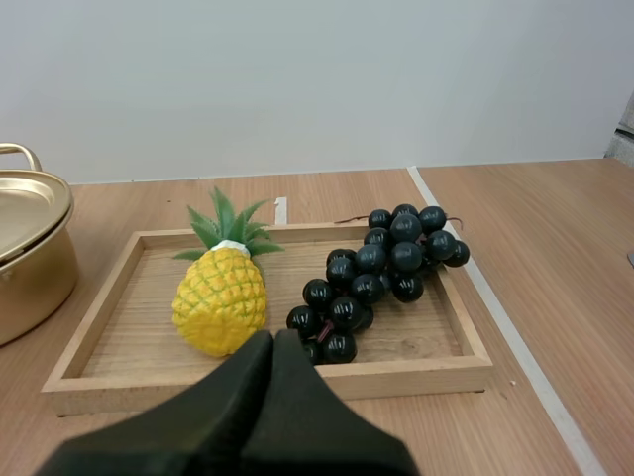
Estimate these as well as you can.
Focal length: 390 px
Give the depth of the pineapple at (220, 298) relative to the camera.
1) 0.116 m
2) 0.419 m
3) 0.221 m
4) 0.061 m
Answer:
3) 0.221 m
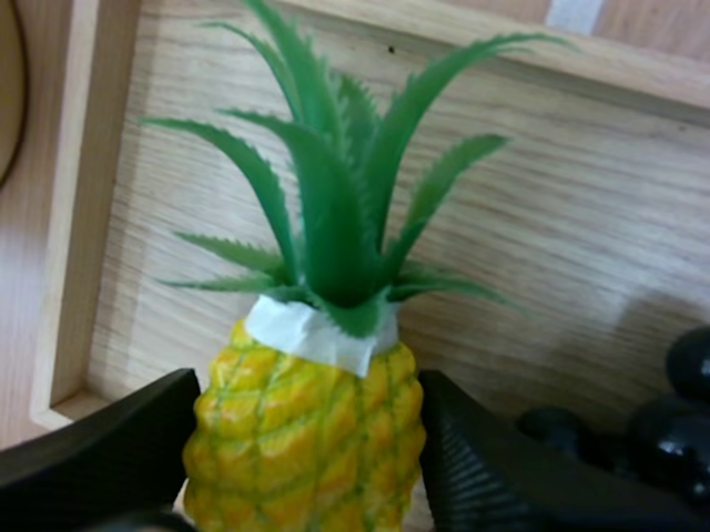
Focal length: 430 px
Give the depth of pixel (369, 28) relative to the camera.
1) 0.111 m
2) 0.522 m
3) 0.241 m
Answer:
1) 0.111 m
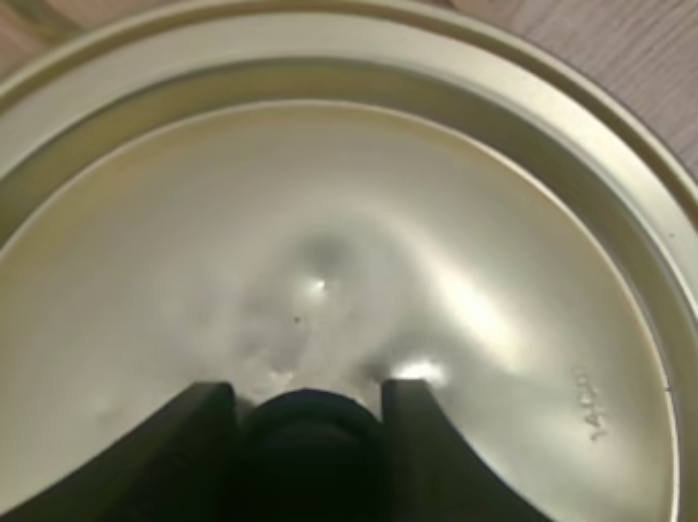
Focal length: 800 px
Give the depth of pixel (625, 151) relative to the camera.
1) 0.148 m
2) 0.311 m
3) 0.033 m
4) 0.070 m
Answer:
1) 0.148 m
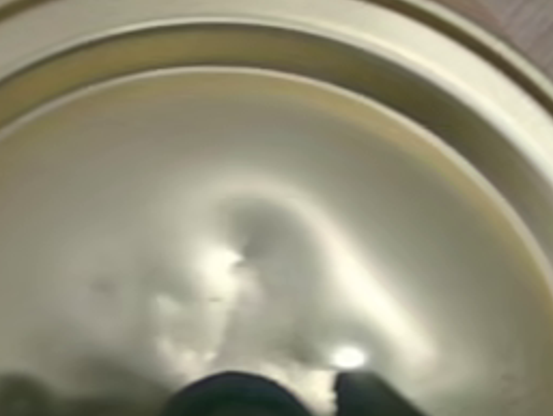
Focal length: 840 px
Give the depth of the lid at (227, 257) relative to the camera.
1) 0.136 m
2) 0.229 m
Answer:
1) 0.136 m
